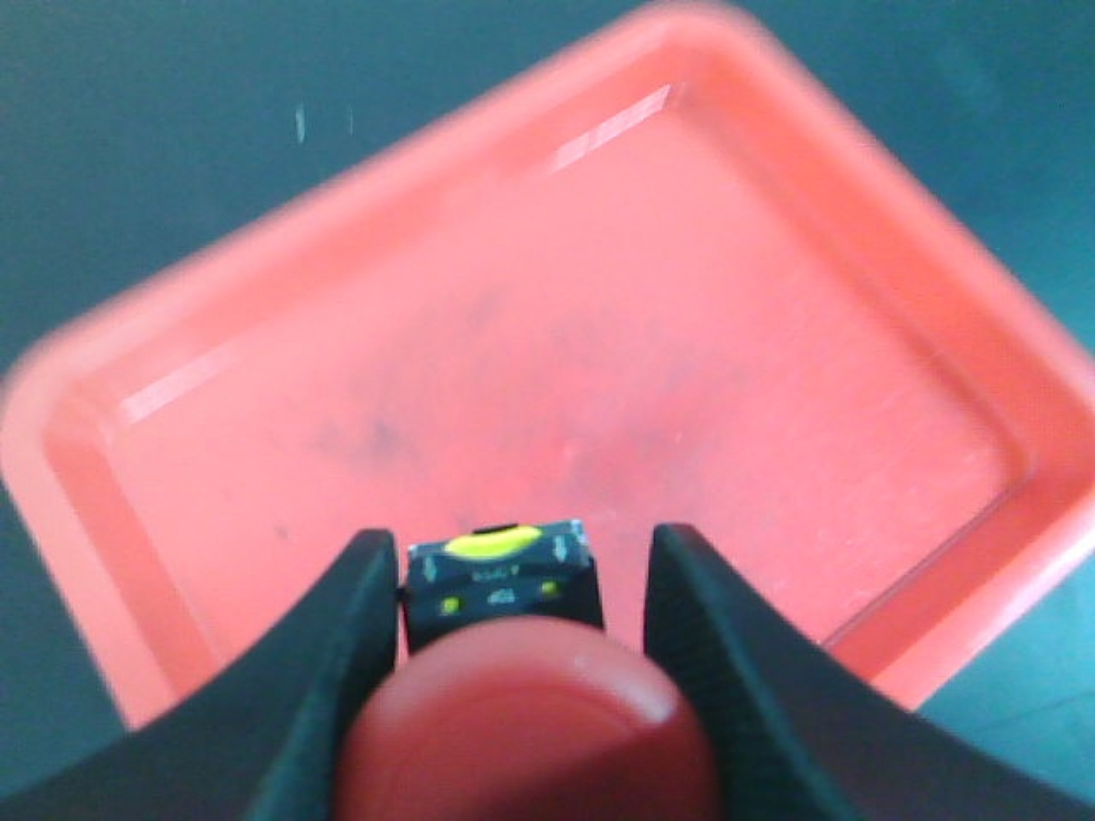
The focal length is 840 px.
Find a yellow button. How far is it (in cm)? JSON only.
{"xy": [500, 543], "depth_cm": 11.6}
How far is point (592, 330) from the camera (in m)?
0.34
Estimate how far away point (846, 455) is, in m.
0.32
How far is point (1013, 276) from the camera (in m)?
0.36
